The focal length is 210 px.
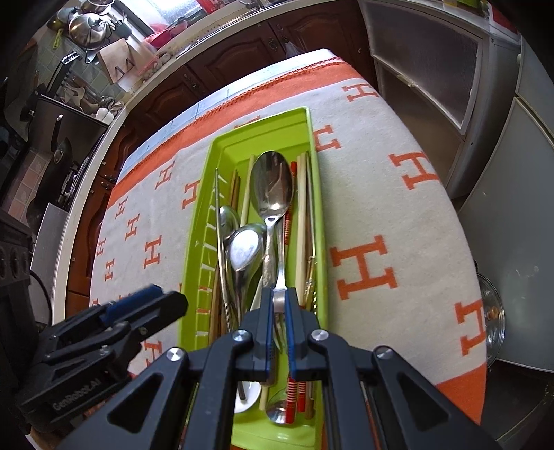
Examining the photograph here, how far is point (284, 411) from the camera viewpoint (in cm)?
12.4

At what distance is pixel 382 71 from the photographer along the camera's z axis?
1.960 ft

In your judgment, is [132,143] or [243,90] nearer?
[243,90]

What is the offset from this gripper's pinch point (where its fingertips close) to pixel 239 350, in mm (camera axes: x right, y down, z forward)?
(-16, 7, -56)

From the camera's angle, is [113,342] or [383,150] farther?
[383,150]

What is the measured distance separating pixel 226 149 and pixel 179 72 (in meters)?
0.76

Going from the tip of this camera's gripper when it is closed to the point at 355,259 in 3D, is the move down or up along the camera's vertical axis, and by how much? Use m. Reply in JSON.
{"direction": "up", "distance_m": 0.019}

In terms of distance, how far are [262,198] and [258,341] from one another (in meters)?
0.13

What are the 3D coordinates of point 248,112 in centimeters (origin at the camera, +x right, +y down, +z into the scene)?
(-4.8, -20.5, 29.9)

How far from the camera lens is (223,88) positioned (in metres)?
0.40

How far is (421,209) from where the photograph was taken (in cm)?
15.0

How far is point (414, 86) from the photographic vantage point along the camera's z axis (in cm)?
43.1

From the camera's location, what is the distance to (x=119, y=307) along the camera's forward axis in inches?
4.93

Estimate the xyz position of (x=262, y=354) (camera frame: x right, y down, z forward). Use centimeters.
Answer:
(-0.6, 4.4, 7.1)

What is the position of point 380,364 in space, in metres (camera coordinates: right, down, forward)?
(0.037, 0.045, 0.060)

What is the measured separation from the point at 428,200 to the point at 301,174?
0.403ft

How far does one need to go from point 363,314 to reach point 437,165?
75.4 cm

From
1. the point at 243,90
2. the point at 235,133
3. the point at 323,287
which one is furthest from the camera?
the point at 243,90

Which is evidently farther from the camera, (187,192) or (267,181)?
(187,192)

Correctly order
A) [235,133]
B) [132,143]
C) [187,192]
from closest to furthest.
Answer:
[235,133] → [187,192] → [132,143]

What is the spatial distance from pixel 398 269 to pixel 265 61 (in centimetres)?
91.3

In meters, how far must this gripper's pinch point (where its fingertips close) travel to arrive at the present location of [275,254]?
0.05

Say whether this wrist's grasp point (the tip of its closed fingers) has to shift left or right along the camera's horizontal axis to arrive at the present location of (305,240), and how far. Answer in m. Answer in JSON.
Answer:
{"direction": "right", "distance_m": 0.022}

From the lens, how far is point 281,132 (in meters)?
0.21

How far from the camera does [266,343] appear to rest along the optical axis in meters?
0.08

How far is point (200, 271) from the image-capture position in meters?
0.18

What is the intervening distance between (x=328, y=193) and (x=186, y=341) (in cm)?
18.3
